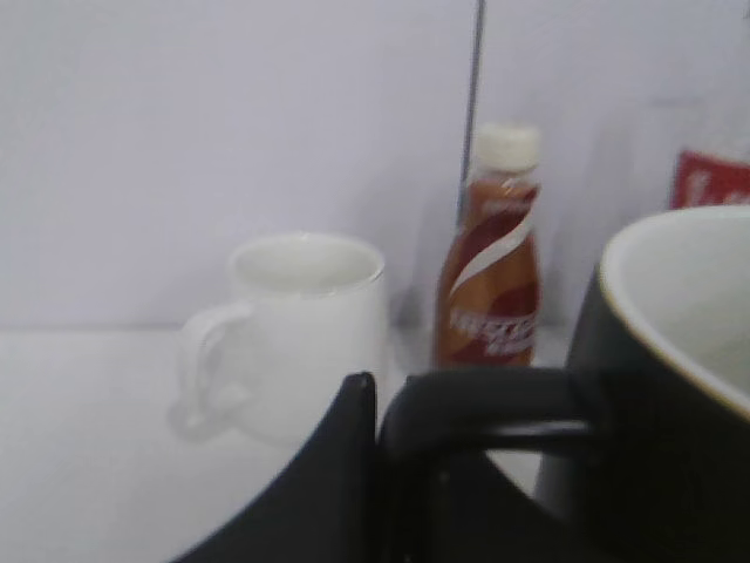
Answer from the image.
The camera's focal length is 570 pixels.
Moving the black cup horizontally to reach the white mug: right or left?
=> Left.
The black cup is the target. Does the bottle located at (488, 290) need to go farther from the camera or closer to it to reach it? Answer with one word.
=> Closer.
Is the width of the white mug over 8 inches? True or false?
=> False.
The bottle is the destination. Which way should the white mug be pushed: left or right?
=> Right.
